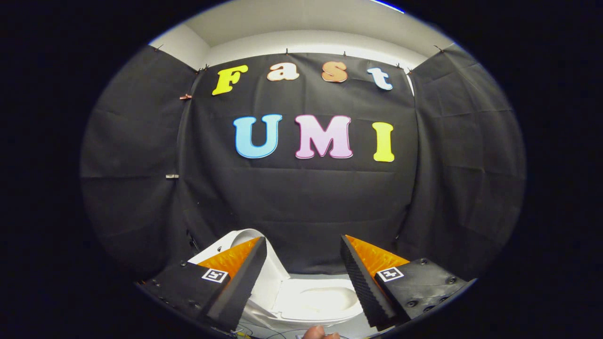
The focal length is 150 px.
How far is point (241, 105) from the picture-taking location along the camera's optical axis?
0.892m

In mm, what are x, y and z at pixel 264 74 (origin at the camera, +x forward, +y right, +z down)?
(877, -315, -840)

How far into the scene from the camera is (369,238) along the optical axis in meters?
0.990

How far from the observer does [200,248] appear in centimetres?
95.1

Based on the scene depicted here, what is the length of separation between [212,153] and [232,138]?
19.1 cm

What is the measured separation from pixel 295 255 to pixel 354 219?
1.819 ft

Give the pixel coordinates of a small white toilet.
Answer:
(311,301)

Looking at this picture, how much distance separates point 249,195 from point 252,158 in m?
0.278

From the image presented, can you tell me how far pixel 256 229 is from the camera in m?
0.979

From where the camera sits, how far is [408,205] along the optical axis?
967 millimetres

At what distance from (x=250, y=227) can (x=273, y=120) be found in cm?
86.0

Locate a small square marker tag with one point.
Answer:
(215, 275)

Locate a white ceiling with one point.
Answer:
[301, 23]

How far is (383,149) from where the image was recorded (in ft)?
3.051

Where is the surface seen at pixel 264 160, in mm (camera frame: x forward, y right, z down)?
(932, -257, -77)

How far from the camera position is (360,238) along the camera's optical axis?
0.989 meters

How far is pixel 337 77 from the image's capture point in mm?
893
